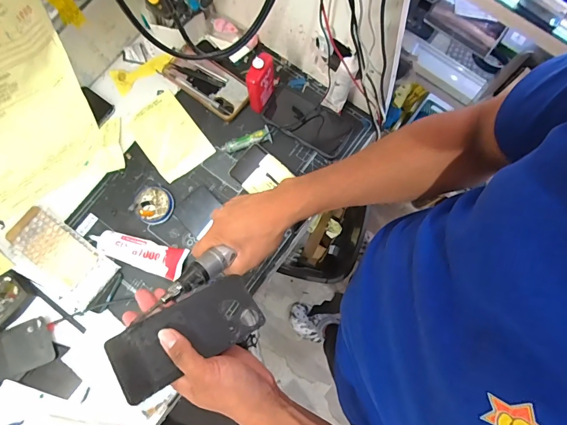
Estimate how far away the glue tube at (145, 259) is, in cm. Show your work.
Edge pixels: (89, 236), (185, 259)
Real size: about 16.4 cm
Size in the image = sqrt((185 - 89)^2 + (259 - 236)^2) = 99 px
Focal length: about 360 px
Distance = focal length * real size / size in the image = 360 * 16.4 / 99 = 59.6 cm
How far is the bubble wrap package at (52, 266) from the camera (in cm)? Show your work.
Edge pixels: (7, 226), (96, 297)
Real size: about 18.9 cm
Size in the image = sqrt((96 - 7)^2 + (297 - 226)^2) = 114 px
Distance = focal length * real size / size in the image = 360 * 18.9 / 114 = 59.7 cm
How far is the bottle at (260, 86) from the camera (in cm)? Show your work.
Edge pixels: (259, 54), (261, 113)
Real size: about 10.1 cm
Size in the image = sqrt((261 - 259)^2 + (113 - 54)^2) = 59 px
Distance = focal length * real size / size in the image = 360 * 10.1 / 59 = 61.6 cm
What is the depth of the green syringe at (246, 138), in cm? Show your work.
Edge pixels: (220, 150), (269, 129)
Real size: about 9.5 cm
Size in the image = sqrt((269 - 220)^2 + (150 - 129)^2) = 53 px
Distance = focal length * real size / size in the image = 360 * 9.5 / 53 = 64.5 cm
